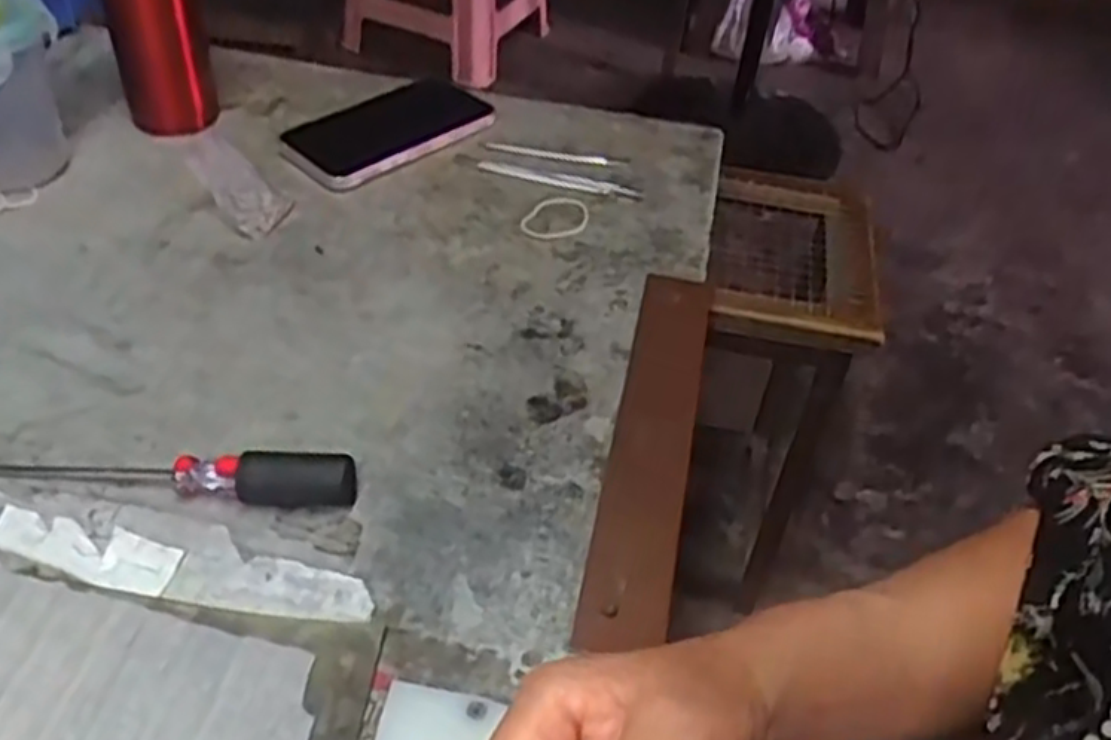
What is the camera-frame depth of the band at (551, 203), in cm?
61.4
